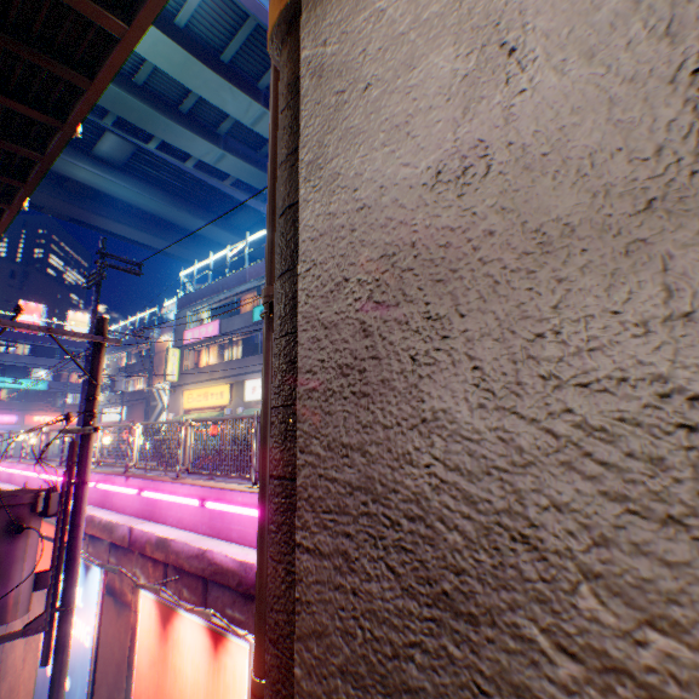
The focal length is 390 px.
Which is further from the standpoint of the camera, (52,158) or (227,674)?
(52,158)

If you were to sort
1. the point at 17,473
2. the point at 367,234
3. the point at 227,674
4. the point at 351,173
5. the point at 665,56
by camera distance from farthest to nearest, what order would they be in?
the point at 17,473 > the point at 227,674 > the point at 351,173 > the point at 367,234 > the point at 665,56

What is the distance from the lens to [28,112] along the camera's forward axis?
8.77 meters

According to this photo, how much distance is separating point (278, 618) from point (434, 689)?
3.80ft

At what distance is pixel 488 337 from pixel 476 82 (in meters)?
0.83

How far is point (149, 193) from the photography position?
36394 millimetres

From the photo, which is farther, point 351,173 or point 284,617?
point 284,617

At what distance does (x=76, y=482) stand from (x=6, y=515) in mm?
1010

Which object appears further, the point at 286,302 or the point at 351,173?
the point at 286,302

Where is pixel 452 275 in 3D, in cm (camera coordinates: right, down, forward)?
(31, -23, 120)

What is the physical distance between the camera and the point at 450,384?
115 centimetres

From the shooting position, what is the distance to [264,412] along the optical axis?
271 centimetres

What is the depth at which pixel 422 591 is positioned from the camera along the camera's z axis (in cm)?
110

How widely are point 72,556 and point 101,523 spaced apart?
2.57m

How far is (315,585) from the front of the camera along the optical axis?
1324mm

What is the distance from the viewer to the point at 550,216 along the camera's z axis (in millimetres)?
1051

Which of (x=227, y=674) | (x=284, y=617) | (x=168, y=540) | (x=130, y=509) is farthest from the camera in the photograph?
(x=130, y=509)

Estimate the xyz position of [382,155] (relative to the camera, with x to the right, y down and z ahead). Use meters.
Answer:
(0.12, -0.72, 1.46)

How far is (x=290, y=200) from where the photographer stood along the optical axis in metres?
2.40

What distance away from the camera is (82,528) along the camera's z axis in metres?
5.93

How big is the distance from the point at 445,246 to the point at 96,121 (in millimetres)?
38435

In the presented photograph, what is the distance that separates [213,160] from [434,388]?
34.2 m

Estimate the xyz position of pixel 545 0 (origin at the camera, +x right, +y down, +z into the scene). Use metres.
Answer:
(0.57, -1.02, 1.16)
